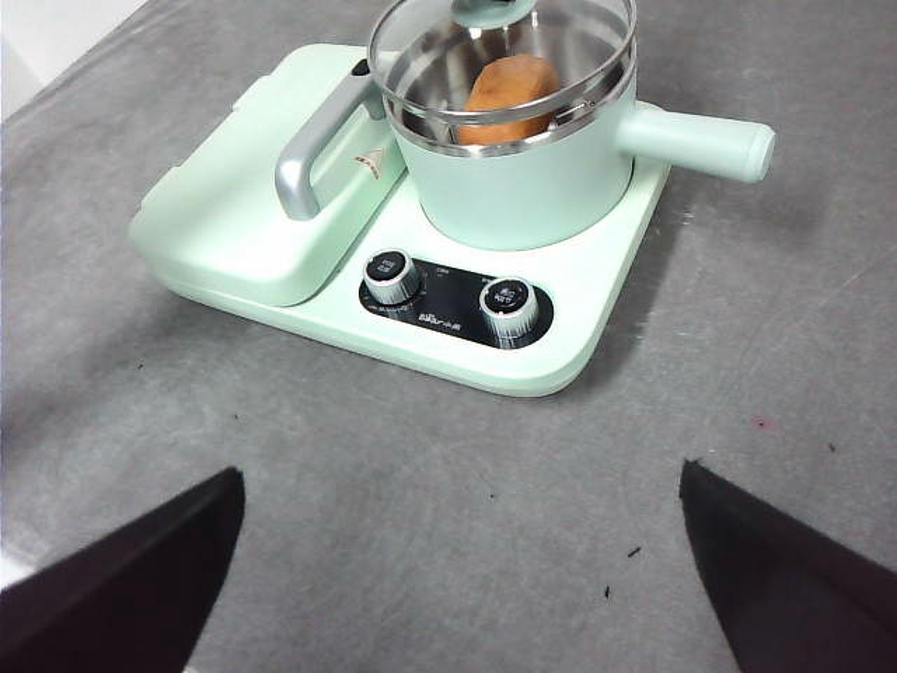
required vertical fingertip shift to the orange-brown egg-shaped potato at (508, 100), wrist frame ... 2.6in up
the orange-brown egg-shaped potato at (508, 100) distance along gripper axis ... 11.6in
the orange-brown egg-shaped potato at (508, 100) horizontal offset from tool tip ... 1.1in to the right
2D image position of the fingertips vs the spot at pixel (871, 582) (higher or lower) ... higher
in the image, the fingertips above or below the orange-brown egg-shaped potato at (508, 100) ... below
